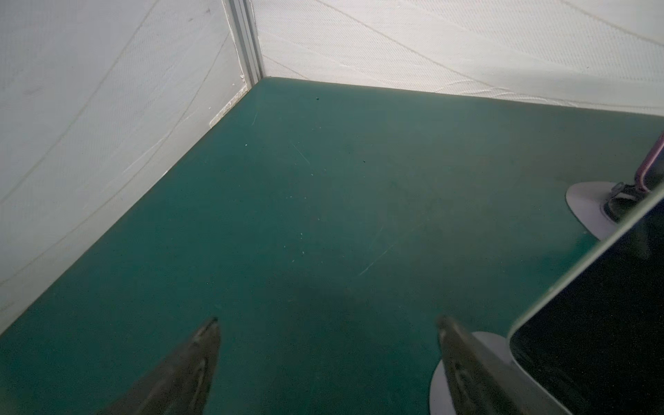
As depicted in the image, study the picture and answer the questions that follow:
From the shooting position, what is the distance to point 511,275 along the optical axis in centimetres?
18.3

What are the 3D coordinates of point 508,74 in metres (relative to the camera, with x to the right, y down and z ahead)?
(0.263, -0.171, 0.341)

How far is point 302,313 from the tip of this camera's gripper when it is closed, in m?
0.085

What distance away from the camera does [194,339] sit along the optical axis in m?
0.077

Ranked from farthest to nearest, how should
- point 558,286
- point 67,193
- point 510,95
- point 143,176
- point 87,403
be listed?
1. point 510,95
2. point 143,176
3. point 67,193
4. point 87,403
5. point 558,286

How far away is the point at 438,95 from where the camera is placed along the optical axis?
1.206 ft

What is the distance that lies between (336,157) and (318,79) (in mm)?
228

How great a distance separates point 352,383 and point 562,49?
1.446 feet

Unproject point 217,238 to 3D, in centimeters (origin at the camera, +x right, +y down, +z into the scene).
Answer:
(-10.4, 3.4, 21.8)

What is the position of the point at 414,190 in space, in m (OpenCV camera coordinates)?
(0.090, -0.009, 0.244)

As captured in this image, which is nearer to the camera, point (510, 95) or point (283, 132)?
point (283, 132)

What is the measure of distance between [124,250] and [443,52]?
457 mm

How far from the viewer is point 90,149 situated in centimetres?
23.7

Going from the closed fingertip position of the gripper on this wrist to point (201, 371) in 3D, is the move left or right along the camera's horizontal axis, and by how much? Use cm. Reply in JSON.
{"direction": "left", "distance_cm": 4.3}

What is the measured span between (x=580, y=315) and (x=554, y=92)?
0.396 meters

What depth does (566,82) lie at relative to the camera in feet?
1.069

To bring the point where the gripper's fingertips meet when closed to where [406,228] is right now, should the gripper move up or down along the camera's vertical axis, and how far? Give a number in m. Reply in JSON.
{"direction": "up", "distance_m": 0.026}

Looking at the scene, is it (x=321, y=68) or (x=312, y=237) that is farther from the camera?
(x=321, y=68)

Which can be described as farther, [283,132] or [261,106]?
[261,106]

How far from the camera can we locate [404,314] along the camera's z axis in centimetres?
16.9

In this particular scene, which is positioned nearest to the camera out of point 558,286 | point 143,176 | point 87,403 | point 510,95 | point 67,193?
point 558,286

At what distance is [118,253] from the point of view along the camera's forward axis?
212mm

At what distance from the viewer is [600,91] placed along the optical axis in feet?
1.051

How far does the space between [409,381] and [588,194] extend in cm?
24.6

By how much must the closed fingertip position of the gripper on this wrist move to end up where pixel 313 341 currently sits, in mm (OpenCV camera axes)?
(-10, 41, 67)

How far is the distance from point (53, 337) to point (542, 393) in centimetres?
29.5

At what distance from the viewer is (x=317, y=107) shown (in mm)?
361
